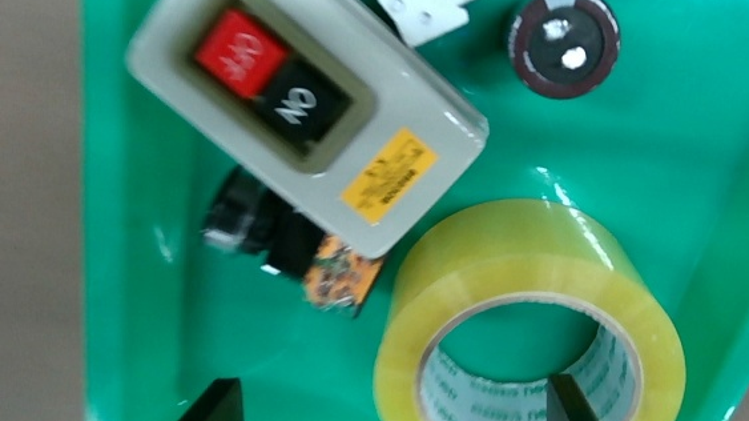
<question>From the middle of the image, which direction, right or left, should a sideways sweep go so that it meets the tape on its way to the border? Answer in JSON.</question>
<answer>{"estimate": "right"}</answer>
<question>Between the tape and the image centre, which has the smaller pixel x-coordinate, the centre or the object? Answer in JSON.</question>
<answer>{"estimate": "the centre"}</answer>
